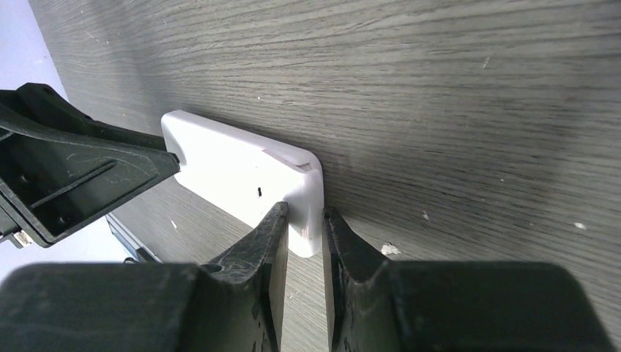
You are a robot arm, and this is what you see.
Q1. Would the surface at 512,19 be farther from the viewpoint than the surface at 457,337?
A1. yes

Q2. what depth is the surface at 559,55 at
(Unit: millimeters)
A2. 76 mm

Q3. Please report the distance between the lens and the surface at 359,139. (Unit: millimeters)
A3. 128 mm

Q4. Taking 150 mm as the threshold, is the surface at 392,127 beyond it from the camera?
A4. no

Q5. depth of the surface at 422,94
(Unit: millimeters)
A5. 104 mm

Q6. the camera and the surface at 352,70 more than 290 mm apart?
A6. no

